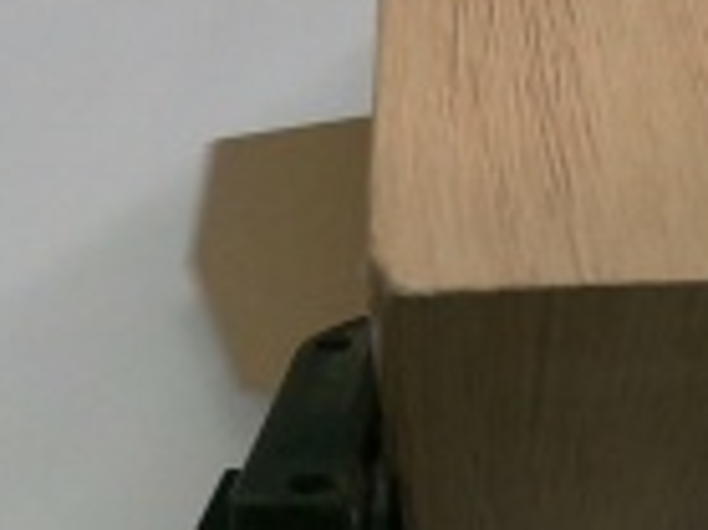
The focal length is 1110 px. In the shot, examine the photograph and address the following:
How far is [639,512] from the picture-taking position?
7.8 cm

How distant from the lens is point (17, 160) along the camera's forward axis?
0.854 feet

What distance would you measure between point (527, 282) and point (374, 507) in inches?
0.98

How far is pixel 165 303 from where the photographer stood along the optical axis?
0.740 feet

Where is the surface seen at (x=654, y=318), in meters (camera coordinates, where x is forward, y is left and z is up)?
(0.064, -0.018, -0.003)

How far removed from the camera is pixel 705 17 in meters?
0.076

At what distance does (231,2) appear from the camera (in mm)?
292

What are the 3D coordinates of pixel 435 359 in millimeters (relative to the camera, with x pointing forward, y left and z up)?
(68, -5, -6)

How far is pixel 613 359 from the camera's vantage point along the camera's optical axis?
6.7 centimetres

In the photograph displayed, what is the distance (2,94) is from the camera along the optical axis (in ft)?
0.909

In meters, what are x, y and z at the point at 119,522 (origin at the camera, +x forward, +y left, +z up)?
(0.192, 0.040, -0.044)

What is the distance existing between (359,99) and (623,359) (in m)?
0.200

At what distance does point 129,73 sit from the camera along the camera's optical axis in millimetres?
277

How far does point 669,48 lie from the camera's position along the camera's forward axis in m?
0.074
